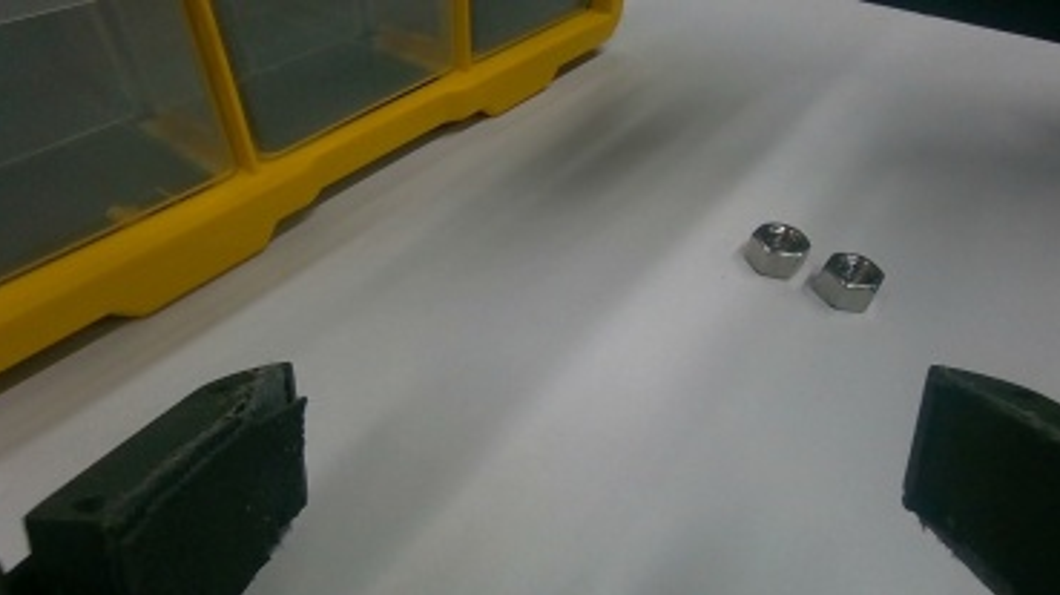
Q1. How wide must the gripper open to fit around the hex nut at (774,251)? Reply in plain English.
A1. Probably around 0.9 in.

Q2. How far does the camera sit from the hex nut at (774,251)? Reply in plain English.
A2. The hex nut at (774,251) sits about 9.7 in away.

